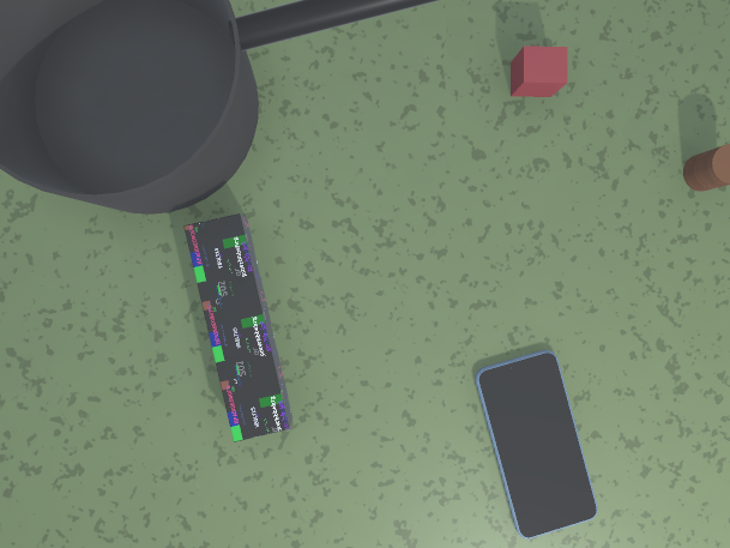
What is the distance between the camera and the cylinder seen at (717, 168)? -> 48.7 cm.
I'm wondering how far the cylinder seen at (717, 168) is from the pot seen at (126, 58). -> 52.2 cm.
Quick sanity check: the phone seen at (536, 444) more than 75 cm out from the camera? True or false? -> False.
